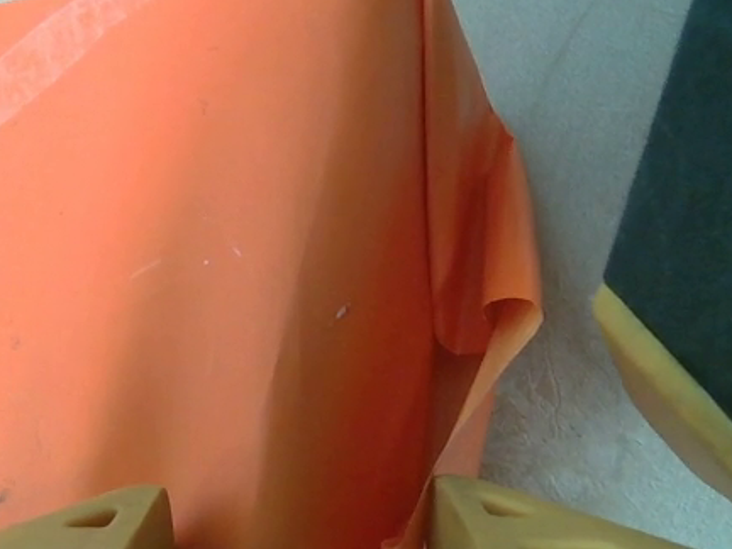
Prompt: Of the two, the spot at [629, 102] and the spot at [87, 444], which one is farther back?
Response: the spot at [629, 102]

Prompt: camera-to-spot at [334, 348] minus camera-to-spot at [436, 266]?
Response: about -0.8 inches

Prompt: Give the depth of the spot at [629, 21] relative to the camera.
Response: about 6.4 inches

